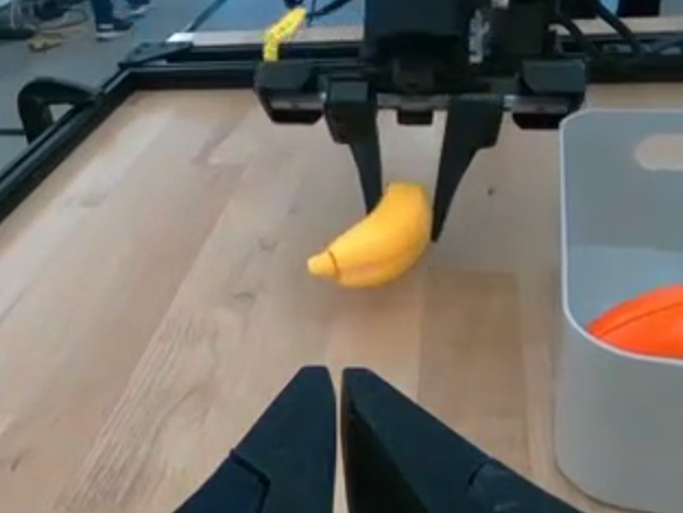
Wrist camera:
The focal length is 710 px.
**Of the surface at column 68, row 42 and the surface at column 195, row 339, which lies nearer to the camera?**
surface at column 195, row 339

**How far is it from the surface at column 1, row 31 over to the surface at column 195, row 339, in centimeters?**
382.1

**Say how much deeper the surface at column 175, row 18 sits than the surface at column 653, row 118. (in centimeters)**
325.1

